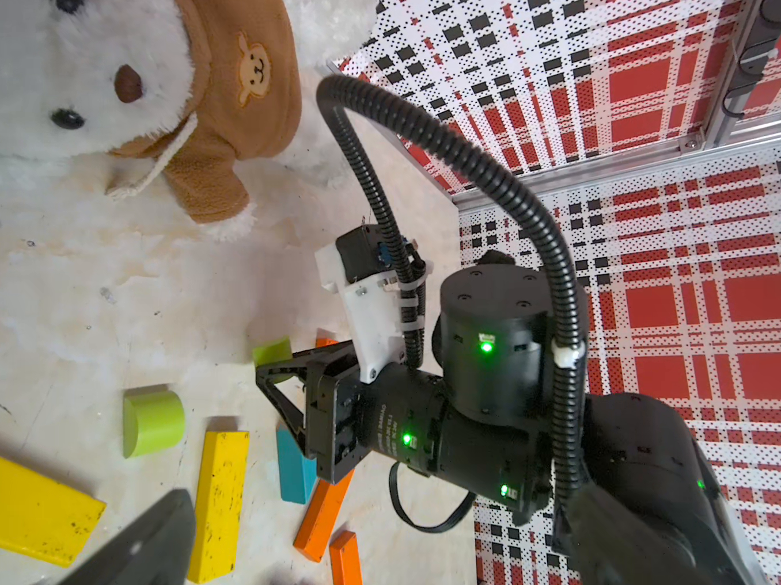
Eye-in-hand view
> How far away along the pointing direction is the plush bear at pixel (21,52) from the gripper fingertips?
A) 0.058 m B) 0.112 m
B)
> Lining up with the plush bear at pixel (21,52) — what's the left/right and up/down move for the gripper?
A) 0.140 m to the left / 0.097 m up B) 0.140 m to the left / 0.097 m down C) 0.140 m to the right / 0.097 m up D) 0.140 m to the right / 0.097 m down
A)
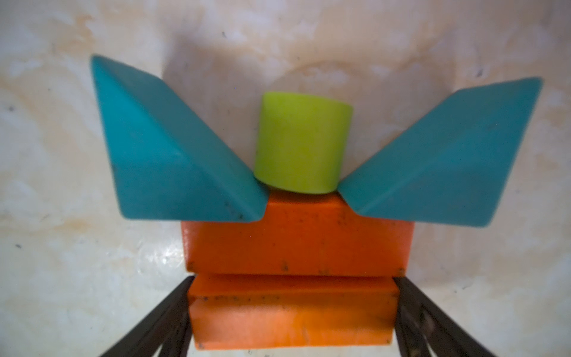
> Lining up with the carrot at pixel (296,216) — what's the left/right and up/down move for the gripper?
A) 0.004 m to the right / 0.043 m up B) 0.004 m to the right / 0.043 m down
A)
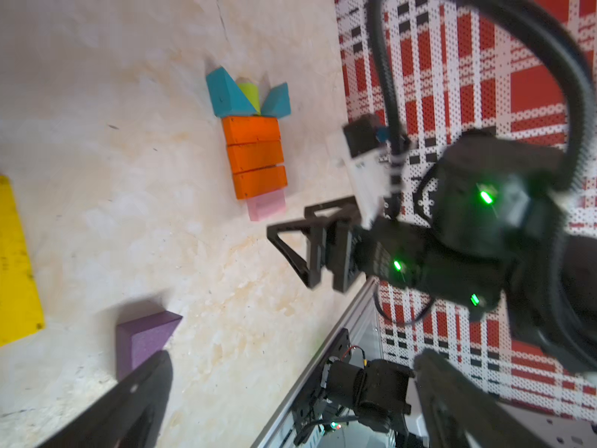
> Lining up with the lime cylinder at pixel (251,92) — what's the left/right and up/down move for the gripper?
A) 0.049 m to the right / 0.081 m up B) 0.049 m to the left / 0.081 m down C) 0.049 m to the left / 0.081 m up D) 0.049 m to the right / 0.081 m down
C)
